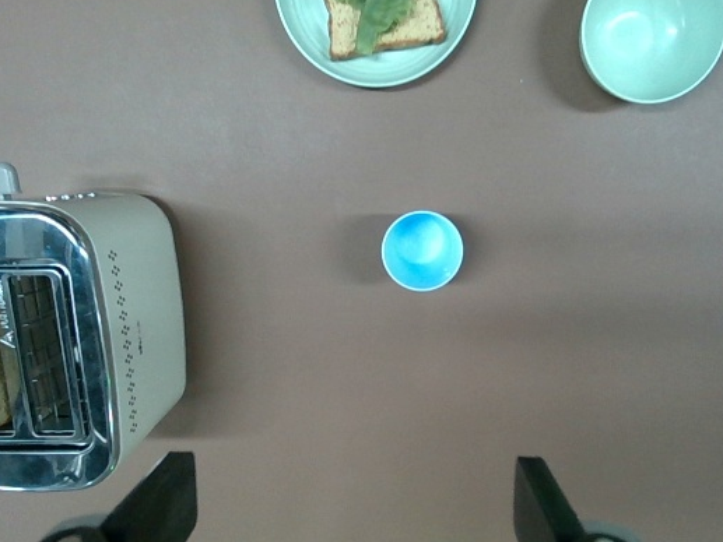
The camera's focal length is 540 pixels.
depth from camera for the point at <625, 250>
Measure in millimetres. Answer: 580 millimetres
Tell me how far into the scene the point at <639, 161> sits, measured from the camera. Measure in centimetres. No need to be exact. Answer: 56 centimetres
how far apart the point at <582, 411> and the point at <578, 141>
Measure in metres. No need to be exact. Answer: 0.31 metres
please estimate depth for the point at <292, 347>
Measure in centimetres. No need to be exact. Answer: 63 centimetres
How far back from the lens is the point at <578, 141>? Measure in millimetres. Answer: 563 millimetres
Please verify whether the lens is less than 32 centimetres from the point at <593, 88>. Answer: no
